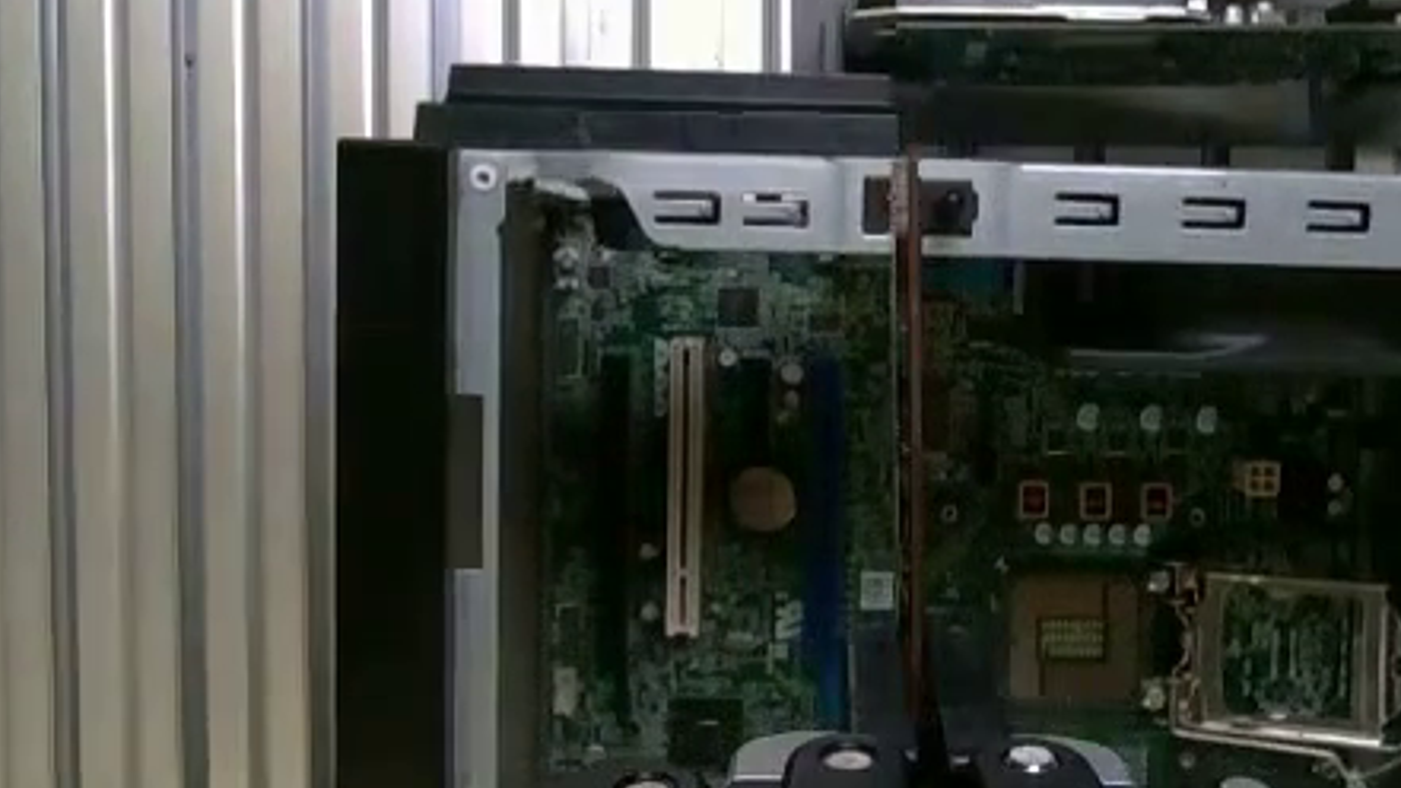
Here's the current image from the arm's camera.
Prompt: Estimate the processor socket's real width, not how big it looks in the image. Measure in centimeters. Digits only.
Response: 6

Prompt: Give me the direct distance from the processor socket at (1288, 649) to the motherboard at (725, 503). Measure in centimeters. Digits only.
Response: 18

